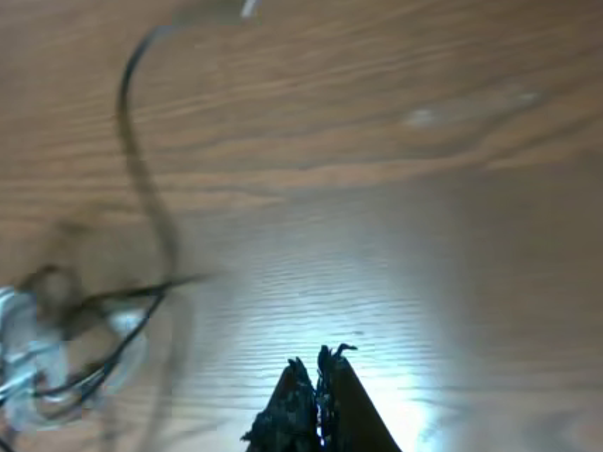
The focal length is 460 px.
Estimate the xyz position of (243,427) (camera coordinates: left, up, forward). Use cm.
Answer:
(5.0, -17.2, 38.8)

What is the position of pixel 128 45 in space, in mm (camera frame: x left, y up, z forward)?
(136, 142, 361)

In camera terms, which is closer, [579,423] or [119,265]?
[579,423]

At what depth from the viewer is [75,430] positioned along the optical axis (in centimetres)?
42.7

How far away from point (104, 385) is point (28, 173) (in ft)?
0.655

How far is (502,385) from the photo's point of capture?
0.336m

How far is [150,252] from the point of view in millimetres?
383

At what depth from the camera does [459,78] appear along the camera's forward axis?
0.313 meters

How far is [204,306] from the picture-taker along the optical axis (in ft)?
1.243

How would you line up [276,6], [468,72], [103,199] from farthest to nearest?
[103,199]
[276,6]
[468,72]

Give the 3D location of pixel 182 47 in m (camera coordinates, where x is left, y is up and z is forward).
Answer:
(0.091, 0.137, 0.352)

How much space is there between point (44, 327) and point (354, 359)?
0.932 ft

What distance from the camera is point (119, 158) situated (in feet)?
1.236

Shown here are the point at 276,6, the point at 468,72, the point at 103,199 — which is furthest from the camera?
the point at 103,199

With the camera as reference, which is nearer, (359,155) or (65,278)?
(359,155)

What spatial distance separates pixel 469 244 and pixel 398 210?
5.6 centimetres

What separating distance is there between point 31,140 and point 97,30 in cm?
11.1

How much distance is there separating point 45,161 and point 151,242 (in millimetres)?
118

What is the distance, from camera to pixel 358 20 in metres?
0.322

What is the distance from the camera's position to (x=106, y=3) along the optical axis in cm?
36.0

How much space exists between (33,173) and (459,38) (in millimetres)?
361

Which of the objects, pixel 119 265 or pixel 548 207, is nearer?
pixel 548 207

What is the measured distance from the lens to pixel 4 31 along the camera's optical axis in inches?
15.08
